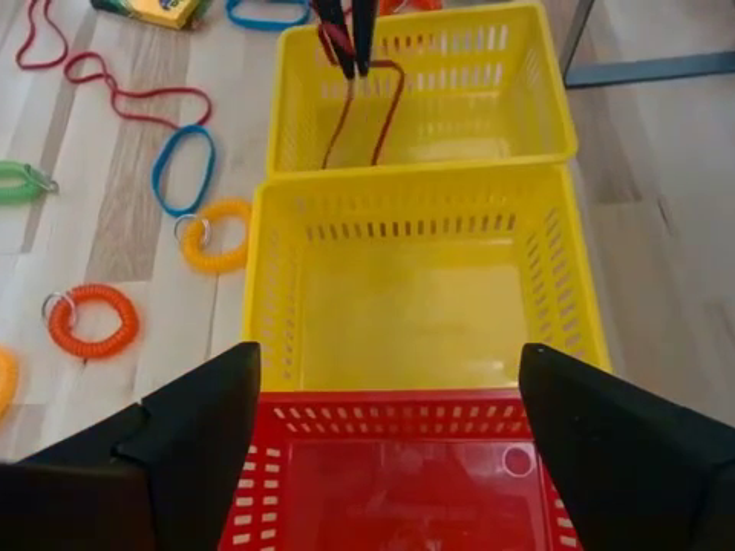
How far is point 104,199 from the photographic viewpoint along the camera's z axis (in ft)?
1.085

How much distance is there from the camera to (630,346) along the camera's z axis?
10.24 inches

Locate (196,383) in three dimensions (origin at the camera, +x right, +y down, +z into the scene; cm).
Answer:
(-2.8, 1.8, 8.1)

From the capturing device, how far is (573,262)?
225 millimetres

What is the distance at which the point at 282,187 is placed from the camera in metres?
0.252

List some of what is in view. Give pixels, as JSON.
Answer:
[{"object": "red rubber band", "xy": [386, 130]}]

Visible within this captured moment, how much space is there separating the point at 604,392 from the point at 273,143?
0.712 feet

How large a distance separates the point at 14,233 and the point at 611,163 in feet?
1.277

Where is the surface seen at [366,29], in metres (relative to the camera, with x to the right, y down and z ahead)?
(-0.001, -0.108, 0.219)

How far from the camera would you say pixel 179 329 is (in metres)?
0.286

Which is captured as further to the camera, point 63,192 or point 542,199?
point 63,192

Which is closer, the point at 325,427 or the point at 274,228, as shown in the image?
the point at 325,427

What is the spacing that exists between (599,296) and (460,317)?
75 millimetres

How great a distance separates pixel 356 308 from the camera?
0.917 ft

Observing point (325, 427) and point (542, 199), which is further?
point (542, 199)

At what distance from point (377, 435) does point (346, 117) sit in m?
0.208

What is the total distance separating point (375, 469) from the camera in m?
0.242

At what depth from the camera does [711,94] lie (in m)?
0.320
